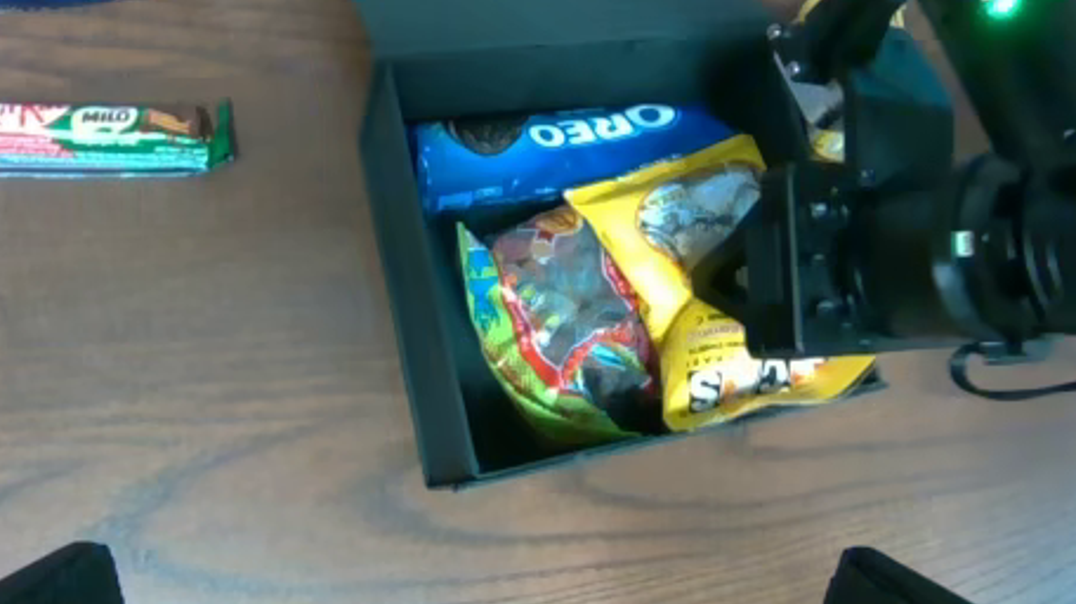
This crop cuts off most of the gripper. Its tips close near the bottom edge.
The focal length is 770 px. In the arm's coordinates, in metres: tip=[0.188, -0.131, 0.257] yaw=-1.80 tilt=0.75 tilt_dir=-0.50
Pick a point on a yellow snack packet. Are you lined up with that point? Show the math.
Yellow snack packet: at (661, 211)
Spot straight below the gripper: (318, 536)
Gap right in the image: about 0.146 m
Gap up in the image: about 0.150 m
Image right, in the arm's axes = (cos(yaw), sin(yaw)) = (cos(-1.80), sin(-1.80)) = (-0.227, -0.974)
Image up, in the arm's axes = (-sin(yaw), cos(yaw)) = (0.974, -0.227)
Move = gap right * image right + gap up * image up = 0.146 * (-0.227, -0.974) + 0.150 * (0.974, -0.227) = (0.113, -0.176) m
Target = tip + move = (0.188, -0.131) + (0.113, -0.176) = (0.301, -0.307) m
Length of the move = sqrt(0.113^2 + (-0.176)^2) = 0.209 m
Lined up (within 0.02 m)? 0.209 >= 0.02, so no
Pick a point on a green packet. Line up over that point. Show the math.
Green packet: at (12, 140)
Spot straight below the gripper: (318, 536)
Gap right in the image: about -0.143 m
Gap up in the image: about 0.165 m
Image right, in the arm's axes = (cos(yaw), sin(yaw)) = (cos(-1.80), sin(-1.80)) = (-0.227, -0.974)
Image up, in the arm's axes = (-sin(yaw), cos(yaw)) = (0.974, -0.227)
Move = gap right * image right + gap up * image up = -0.143 * (-0.227, -0.974) + 0.165 * (0.974, -0.227) = (0.193, 0.102) m
Target = tip + move = (0.188, -0.131) + (0.193, 0.102) = (0.381, -0.029) m
Length of the move = sqrt(0.193^2 + 0.102^2) = 0.218 m
Lined up before the move (within 0.02 m)? 0.218 >= 0.02, so no
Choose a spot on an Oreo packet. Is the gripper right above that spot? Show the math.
Oreo packet: at (494, 159)
Spot straight below the gripper: (318, 536)
Gap right in the image: about 0.068 m
Gap up in the image: about 0.172 m
Image right, in the arm's axes = (cos(yaw), sin(yaw)) = (cos(-1.80), sin(-1.80)) = (-0.227, -0.974)
Image up, in the arm's axes = (-sin(yaw), cos(yaw)) = (0.974, -0.227)
Move = gap right * image right + gap up * image up = 0.068 * (-0.227, -0.974) + 0.172 * (0.974, -0.227) = (0.152, -0.105) m
Target = tip + move = (0.188, -0.131) + (0.152, -0.105) = (0.340, -0.236) m
Length of the move = sqrt(0.152^2 + (-0.105)^2) = 0.185 m
Lined up (within 0.02 m)? 0.185 >= 0.02, so no
